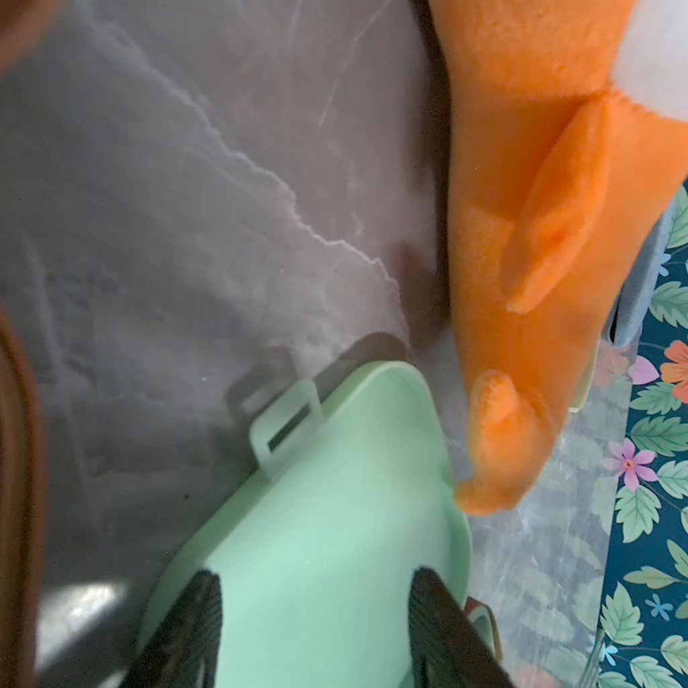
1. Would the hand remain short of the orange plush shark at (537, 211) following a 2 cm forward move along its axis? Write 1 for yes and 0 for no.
1
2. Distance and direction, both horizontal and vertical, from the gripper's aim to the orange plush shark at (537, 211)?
Needs 5.3 cm right and 6.4 cm up to point at the orange plush shark at (537, 211).
